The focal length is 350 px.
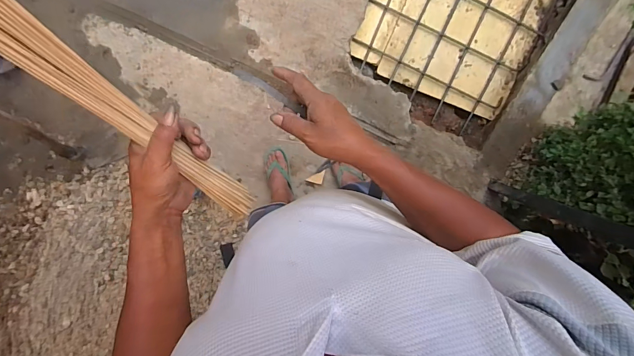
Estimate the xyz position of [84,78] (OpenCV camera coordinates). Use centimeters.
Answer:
(-24.0, -10.3, 36.1)

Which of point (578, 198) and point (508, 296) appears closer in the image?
point (508, 296)

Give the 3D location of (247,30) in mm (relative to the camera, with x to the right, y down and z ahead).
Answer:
(-286, -610, 1446)

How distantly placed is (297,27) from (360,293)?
4.476 ft

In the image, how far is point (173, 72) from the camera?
147.4 centimetres

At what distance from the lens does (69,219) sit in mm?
1460

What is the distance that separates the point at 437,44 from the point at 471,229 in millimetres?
1293

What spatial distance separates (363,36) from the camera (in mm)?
1516

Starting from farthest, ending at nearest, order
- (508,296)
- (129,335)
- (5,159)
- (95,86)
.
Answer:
(5,159) > (129,335) > (95,86) > (508,296)

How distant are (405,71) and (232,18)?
30.22 inches

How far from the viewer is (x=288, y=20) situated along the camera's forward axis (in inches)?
56.65

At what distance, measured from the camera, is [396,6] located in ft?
4.895

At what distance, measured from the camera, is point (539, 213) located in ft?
3.477

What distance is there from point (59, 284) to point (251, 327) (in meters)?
1.411

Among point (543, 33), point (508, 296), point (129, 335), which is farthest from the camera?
point (543, 33)

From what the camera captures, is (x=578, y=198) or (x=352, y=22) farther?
(x=352, y=22)

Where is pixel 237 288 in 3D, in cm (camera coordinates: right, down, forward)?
(-8.1, 11.2, 35.6)

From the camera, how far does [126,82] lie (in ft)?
4.800

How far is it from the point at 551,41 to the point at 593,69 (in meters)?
0.188

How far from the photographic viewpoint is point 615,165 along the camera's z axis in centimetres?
90.5

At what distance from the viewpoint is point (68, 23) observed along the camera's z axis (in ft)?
4.796

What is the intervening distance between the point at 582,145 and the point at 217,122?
130.2cm

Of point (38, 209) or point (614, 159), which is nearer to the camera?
point (614, 159)
